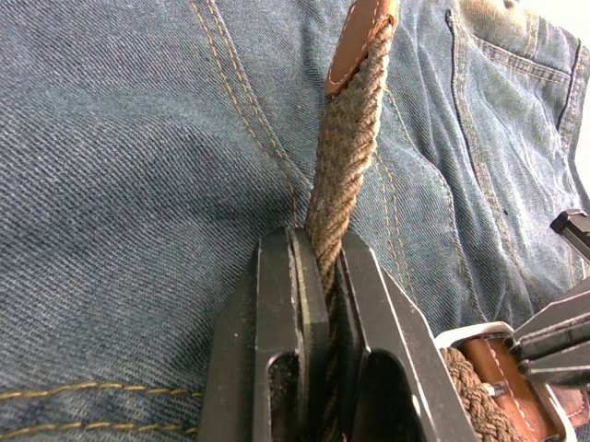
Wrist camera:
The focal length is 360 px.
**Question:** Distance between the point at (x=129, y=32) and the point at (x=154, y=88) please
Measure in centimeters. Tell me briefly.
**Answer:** roughly 1.8 centimetres

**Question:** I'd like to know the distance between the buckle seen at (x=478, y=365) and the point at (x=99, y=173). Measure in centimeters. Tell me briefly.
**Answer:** Approximately 13.0 centimetres.

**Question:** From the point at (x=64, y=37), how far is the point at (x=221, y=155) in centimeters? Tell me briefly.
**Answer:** 5.0 centimetres or so.

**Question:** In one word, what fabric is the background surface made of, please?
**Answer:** Denim

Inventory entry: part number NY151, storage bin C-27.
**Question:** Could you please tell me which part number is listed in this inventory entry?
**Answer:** The part number listed is NY151.

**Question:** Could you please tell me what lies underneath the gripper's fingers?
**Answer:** A blue garment with stitched seams

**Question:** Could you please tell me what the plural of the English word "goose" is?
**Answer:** Geese

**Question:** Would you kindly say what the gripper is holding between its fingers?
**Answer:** A brown braided belt

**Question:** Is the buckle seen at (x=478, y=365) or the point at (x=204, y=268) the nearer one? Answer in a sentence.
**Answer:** The point at (x=204, y=268) is closer.

